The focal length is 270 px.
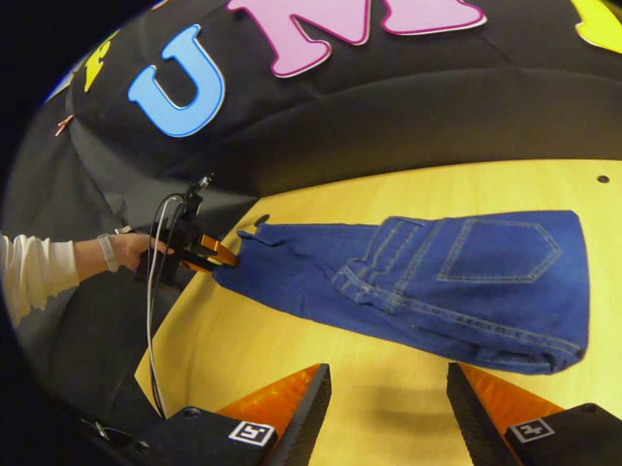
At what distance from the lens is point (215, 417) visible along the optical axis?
7.0 cm

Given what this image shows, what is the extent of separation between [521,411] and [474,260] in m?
0.207

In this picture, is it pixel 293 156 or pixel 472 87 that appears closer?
pixel 472 87

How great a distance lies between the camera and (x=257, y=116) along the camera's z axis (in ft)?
1.517

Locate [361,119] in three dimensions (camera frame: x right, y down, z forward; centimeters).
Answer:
(7.4, -22.4, 40.2)

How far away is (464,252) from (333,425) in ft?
0.832

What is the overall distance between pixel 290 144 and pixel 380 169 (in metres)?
0.191

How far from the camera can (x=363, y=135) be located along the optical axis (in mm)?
428

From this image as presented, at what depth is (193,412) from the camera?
0.234ft

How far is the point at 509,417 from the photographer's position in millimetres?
50

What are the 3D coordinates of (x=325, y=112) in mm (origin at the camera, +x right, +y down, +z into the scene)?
(11, -244, 416)

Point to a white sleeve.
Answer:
[34,269]

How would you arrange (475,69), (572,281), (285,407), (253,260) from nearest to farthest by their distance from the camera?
(285,407) → (572,281) → (475,69) → (253,260)

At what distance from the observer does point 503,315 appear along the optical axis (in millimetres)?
167

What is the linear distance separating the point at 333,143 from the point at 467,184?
258mm

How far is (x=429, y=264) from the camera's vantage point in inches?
10.32

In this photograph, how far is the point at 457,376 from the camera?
0.099 m

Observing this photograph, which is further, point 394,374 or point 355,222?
point 355,222
